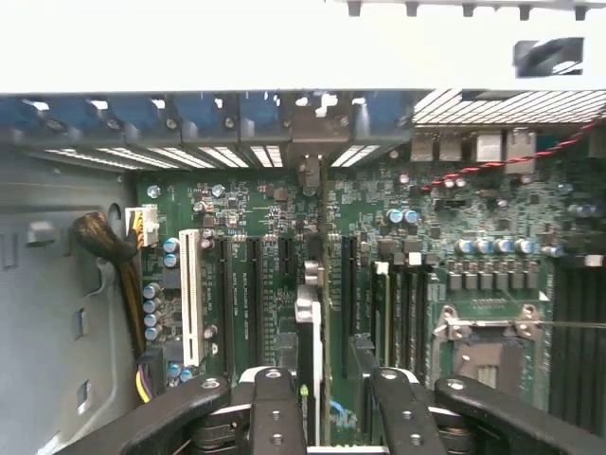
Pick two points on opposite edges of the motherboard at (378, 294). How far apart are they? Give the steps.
True size: about 27.2 cm
Endpoints: (144, 318), (553, 277)
Size in the image = sqrt((553 - 144)^2 + (318 - 277)^2) = 411 px
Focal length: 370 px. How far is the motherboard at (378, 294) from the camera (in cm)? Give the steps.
Depth = focal length * true size / size in the image = 370 * 27.2 / 411 = 24.5 cm
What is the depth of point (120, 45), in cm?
9.0
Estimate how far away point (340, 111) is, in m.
0.132
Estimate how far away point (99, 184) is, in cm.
20.6
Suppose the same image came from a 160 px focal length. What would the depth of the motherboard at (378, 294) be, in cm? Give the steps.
Depth = focal length * true size / size in the image = 160 * 27.2 / 411 = 10.6 cm
